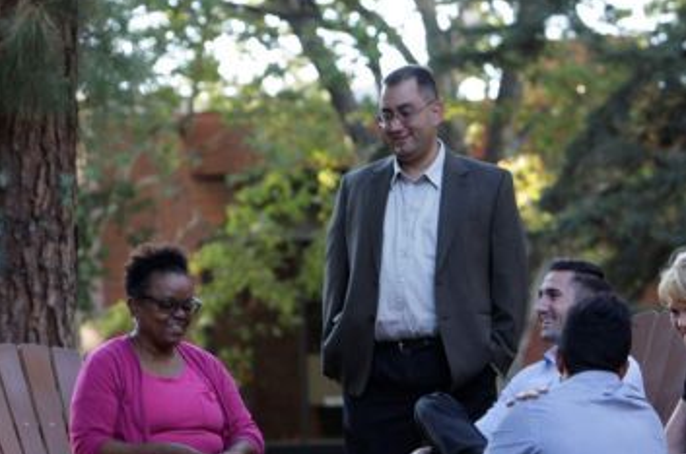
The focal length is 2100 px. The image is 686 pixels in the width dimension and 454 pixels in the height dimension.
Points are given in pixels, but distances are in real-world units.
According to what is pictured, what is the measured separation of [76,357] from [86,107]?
2592 mm

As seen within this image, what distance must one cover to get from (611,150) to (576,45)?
3.65 m

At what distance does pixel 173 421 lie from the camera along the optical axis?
23.2 feet

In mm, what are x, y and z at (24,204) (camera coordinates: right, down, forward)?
(-1436, -101, 9434)

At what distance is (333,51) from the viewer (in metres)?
21.2

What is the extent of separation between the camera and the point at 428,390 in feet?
22.6

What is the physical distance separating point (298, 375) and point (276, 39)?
6.45 metres

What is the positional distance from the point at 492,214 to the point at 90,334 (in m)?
20.8

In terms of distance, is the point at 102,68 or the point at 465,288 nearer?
the point at 465,288

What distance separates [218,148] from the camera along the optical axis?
26.4 meters

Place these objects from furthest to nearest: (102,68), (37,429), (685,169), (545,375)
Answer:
(685,169)
(102,68)
(37,429)
(545,375)

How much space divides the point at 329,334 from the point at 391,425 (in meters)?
0.39

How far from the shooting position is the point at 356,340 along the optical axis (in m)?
6.91

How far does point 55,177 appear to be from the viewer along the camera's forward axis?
9.54 m

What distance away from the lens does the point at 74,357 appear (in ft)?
26.9

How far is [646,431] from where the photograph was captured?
198 inches

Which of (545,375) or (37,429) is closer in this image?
(545,375)

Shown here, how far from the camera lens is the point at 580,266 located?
650 centimetres

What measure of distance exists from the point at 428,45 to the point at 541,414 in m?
15.3

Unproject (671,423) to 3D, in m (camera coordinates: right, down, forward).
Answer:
(1.05, 0.63, 6.76)

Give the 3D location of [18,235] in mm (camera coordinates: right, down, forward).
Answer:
(-1466, 39, 9451)

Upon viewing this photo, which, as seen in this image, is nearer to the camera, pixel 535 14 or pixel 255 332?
pixel 535 14

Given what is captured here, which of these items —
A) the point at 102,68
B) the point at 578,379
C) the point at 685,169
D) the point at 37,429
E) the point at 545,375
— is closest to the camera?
the point at 578,379
